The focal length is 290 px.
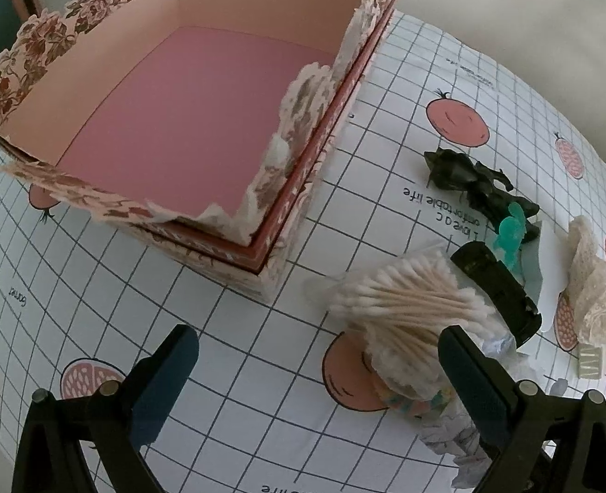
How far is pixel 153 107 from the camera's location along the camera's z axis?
192 millimetres

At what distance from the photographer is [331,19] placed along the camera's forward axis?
18.6 centimetres

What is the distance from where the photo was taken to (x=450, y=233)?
18.1cm

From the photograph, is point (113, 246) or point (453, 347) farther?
point (113, 246)

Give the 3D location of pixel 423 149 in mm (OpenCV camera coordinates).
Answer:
(94, -77, 202)

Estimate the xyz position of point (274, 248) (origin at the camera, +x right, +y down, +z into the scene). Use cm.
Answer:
(-0.9, 0.1, 9.5)

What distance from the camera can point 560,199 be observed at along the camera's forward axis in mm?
208

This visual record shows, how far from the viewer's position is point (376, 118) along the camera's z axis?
0.678 ft

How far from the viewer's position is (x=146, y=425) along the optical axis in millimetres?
62

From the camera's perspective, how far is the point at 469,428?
0.100 meters

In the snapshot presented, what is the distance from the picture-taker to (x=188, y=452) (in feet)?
0.419

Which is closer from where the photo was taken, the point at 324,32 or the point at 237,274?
the point at 237,274

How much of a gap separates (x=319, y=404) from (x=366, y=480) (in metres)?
0.064

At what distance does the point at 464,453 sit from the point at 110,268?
0.233m

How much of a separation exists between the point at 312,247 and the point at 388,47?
24.3cm

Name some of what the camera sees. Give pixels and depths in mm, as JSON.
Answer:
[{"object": "floral box", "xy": [188, 113], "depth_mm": 191}]

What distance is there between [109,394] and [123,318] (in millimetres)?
104

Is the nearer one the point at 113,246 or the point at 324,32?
the point at 113,246
